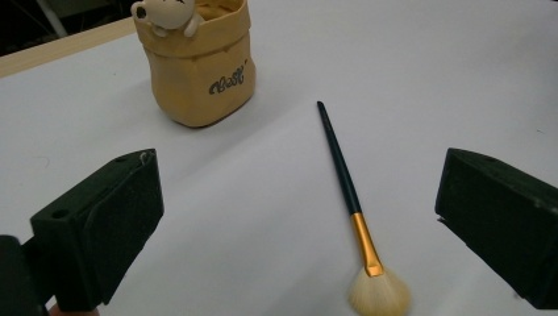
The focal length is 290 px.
Q1. Give me the range from the camera to the surface at 512,88. Answer in m. Answer in JSON.
A1. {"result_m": 0.253}

Q2. Which is closest to the camera between the surface at 254,174 and the surface at 384,84? Answer in JSON.
A2. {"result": "surface at 254,174"}

Q3. For my depth test, please say which of the surface at 46,16 and the surface at 554,145 is the farther object. Answer in JSON.
A3. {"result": "surface at 46,16"}

Q4. Camera-to-surface at 29,170 range? Answer in m. Answer in JSON.
A4. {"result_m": 0.199}

Q5. What's the distance to the surface at 70,146 from the camera position? Answer in m. Answer in JSON.
A5. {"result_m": 0.214}

